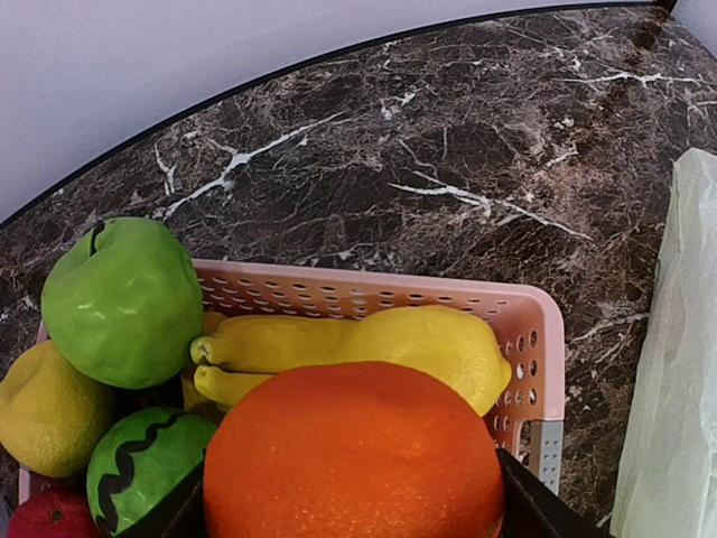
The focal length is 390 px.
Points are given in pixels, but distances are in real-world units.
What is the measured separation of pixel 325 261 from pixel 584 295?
7.76 inches

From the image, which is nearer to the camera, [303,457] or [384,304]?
[303,457]

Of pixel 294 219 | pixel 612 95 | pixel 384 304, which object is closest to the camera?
pixel 384 304

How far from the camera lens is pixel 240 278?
0.636ft

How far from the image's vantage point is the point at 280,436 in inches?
2.72

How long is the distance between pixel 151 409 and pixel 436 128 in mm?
296

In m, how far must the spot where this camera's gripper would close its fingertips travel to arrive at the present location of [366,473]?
0.035

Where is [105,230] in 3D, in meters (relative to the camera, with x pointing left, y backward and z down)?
(0.105, -0.143, -0.017)

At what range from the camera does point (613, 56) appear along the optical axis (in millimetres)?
345

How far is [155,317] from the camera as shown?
5.29 inches

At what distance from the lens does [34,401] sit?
0.420ft

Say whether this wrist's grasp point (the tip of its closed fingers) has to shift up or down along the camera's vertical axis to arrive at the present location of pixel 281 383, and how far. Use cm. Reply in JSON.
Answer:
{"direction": "up", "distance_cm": 2.8}

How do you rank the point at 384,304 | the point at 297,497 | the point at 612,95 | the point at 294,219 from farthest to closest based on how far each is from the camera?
the point at 612,95 → the point at 294,219 → the point at 384,304 → the point at 297,497

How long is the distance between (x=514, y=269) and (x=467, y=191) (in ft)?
0.236

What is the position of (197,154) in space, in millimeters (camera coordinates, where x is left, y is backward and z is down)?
(138, -322, -106)

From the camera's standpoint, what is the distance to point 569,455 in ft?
0.702

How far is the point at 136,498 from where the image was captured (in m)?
0.114

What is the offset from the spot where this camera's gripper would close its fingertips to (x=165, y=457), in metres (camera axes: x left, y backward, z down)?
(0.076, -0.036, 0.021)

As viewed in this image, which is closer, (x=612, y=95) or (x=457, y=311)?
(x=457, y=311)

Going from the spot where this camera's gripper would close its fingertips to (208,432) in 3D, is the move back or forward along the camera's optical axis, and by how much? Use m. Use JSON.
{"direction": "forward", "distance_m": 0.057}

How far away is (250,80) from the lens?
363 mm

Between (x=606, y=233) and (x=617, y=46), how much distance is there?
0.305 metres

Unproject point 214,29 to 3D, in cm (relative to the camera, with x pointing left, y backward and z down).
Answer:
(12.6, -29.8, -22.6)

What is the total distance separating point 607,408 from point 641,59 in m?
0.438

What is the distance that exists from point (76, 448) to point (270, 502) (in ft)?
0.456

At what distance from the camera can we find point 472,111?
1.040 feet
